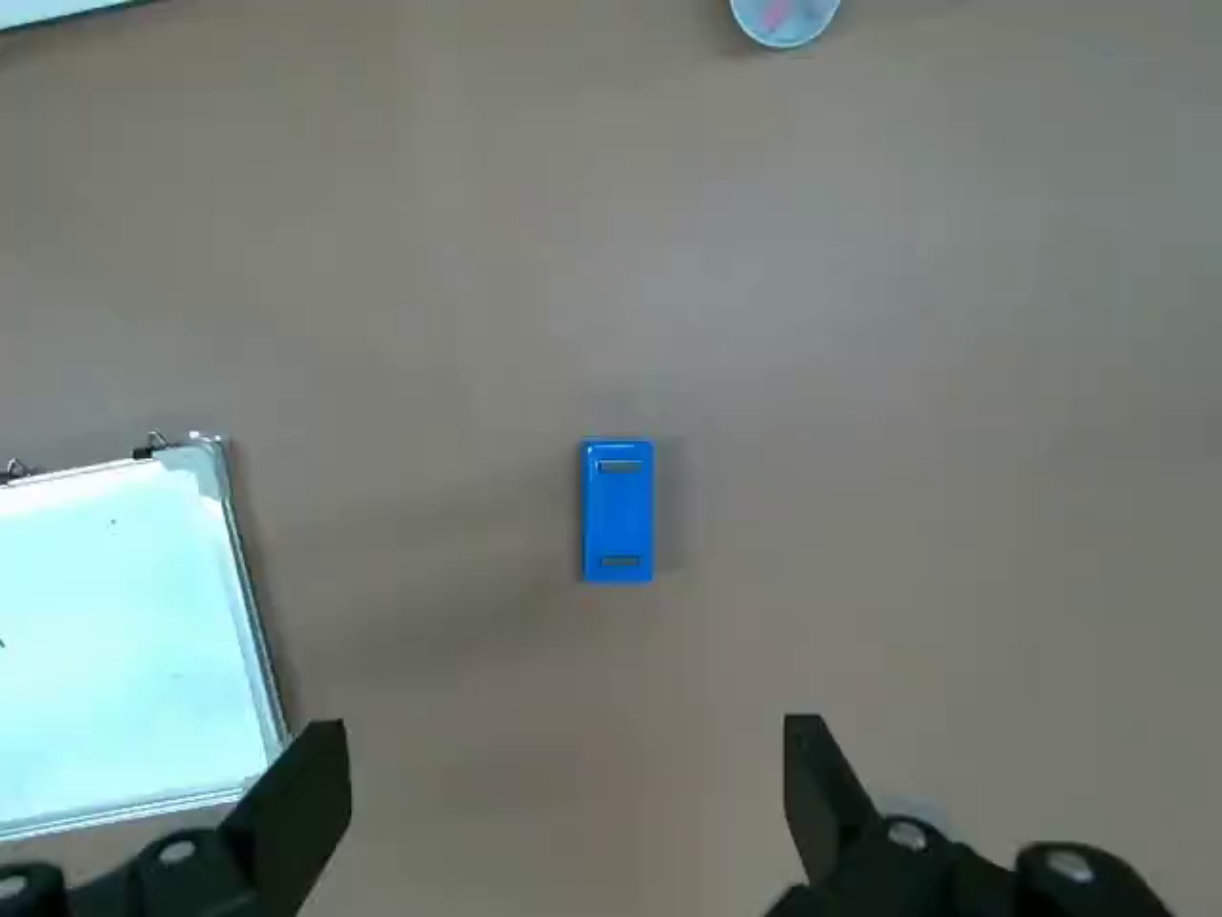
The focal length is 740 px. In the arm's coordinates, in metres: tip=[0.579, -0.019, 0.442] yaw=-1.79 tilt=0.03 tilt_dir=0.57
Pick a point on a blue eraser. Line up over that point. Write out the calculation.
Blue eraser: pixel (617, 467)
Going straight down, the gripper lands at: (617, 486)
Offset right in the picture ≈ 0.001 m
Offset up in the picture ≈ 0.015 m
Picture right, in the arm's axes = (cos(yaw), sin(yaw)) = (cos(-1.79), sin(-1.79)) = (-0.217, -0.976)
Picture up, in the arm's axes = (-sin(yaw), cos(yaw)) = (0.976, -0.217)
Move = offset right * picture right + offset up * picture up = 0.001 * (-0.217, -0.976) + 0.015 * (0.976, -0.217) = (0.014, -0.004) m
Goal = tip + move = (0.579, -0.019) + (0.014, -0.004) = (0.593, -0.023) m
Distance to move = sqrt(0.014^2 + (-0.004)^2) = 0.015 m
Lined up to begin with (within 0.02 m)? 0.015 < 0.02, so yes
